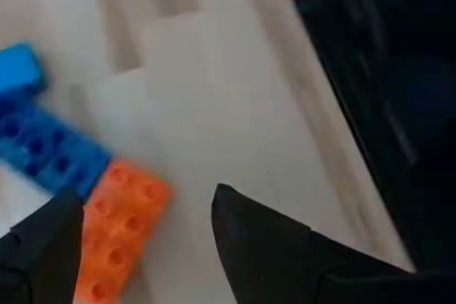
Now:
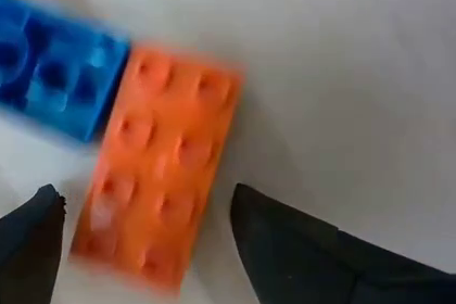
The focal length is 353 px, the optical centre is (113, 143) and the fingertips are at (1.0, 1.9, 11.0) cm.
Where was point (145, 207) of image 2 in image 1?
[100, 254]
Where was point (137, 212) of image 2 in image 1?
[95, 257]
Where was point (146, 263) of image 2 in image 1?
[93, 292]
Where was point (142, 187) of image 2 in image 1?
[101, 242]
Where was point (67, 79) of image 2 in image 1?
[68, 168]
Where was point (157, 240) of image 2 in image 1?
[104, 276]
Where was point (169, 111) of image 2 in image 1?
[125, 200]
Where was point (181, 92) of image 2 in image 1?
[134, 191]
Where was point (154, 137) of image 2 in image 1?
[114, 214]
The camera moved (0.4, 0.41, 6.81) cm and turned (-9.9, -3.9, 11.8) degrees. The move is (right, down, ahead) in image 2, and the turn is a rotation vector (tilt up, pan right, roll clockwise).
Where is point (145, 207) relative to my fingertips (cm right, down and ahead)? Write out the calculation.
Same point in image 1: (100, 254)
Lens distortion: small, but there's too little parallax to triangulate reliably
Depth ≈ 9.2 cm
Right of the camera = (x − centre x) × depth ÷ focal length = (145 − 113) × 9.2 ÷ 353 = 0.8 cm
Down from the camera = (y − centre y) × depth ÷ focal length = (207 − 143) × 9.2 ÷ 353 = 1.7 cm
Offset = (right, down, depth) − fingertips = (0.8, 1.7, 9.2) − (1.0, 1.9, 11.0) = (-0.2, -0.2, -1.8) cm
Would closing now pinch that exact spot? yes
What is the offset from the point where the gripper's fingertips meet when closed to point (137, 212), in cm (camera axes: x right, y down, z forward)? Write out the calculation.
Same point in image 1: (95, 257)
Lens distortion: small
Without the rotation = (95, 257) rotated by (9.9, 3.9, -11.8) degrees = (136, 192)
Disparity in y = 192 − 212 = -20 px
Pixels from centre = 192 − 143 = 49 px
Depth = (focal length × move down − pixels from centre × move ahead) ÷ disparity = (353 × 0.41 − 49 × 6.81) ÷ (-20) = (144.73 − 333.69) ÷ (-20) = -188.96 ÷ (-20) = 9.4 cm
Right of the camera = (x − centre x) × depth ÷ focal length = (137 − 113) × 9.4 ÷ 353 = 0.6 cm
Down from the camera = (y − centre y) × depth ÷ focal length = (212 − 143) × 9.4 ÷ 353 = 1.8 cm
Offset = (right, down, depth) − fingertips = (0.6, 1.8, 9.4) − (1.0, 1.9, 11.0) = (-0.4, -0.1, -1.6) cm
Would closing now pinch that exact spot? yes
